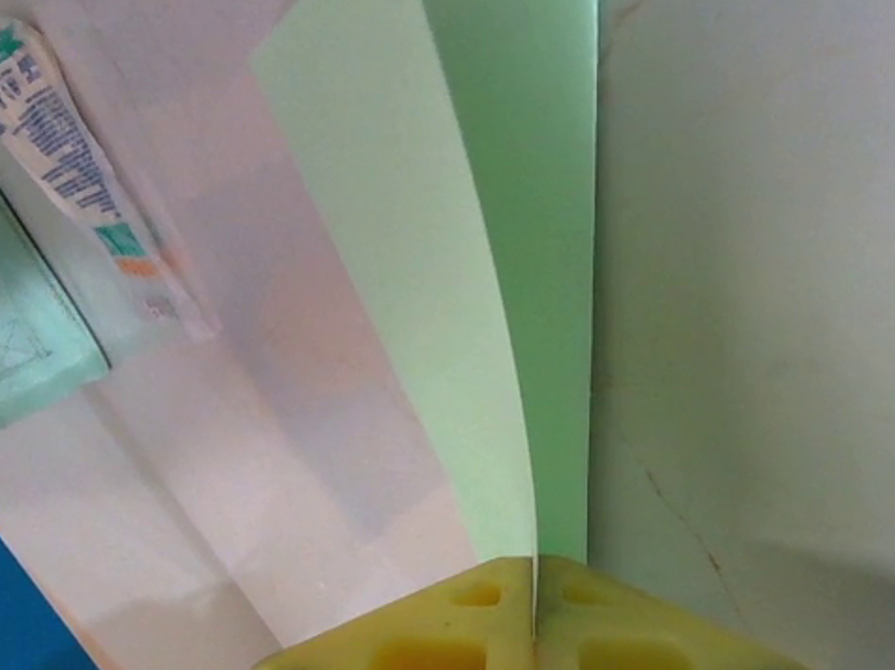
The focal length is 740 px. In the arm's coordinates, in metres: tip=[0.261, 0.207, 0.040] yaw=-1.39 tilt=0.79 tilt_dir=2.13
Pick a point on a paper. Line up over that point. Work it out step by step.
Paper: at (492, 256)
Spot straight below the gripper: (672, 458)
Error right in the image ≈ -0.033 m
Error up in the image ≈ 0.023 m
Image right, in the arm's axes = (cos(yaw), sin(yaw)) = (cos(-1.39), sin(-1.39)) = (0.180, -0.984)
Image up, in the arm's axes = (-sin(yaw), cos(yaw)) = (0.984, 0.180)
Move = error right × image right + error up × image up = -0.033 × (0.180, -0.984) + 0.023 × (0.984, 0.180) = (0.017, 0.037) m
Goal = tip + move = (0.261, 0.207) + (0.017, 0.037) = (0.278, 0.244) m
Distance to move = √(0.017² + 0.037²) = 0.041 m
Already lined up (within 0.02 m)? 0.041 ≥ 0.02, so no
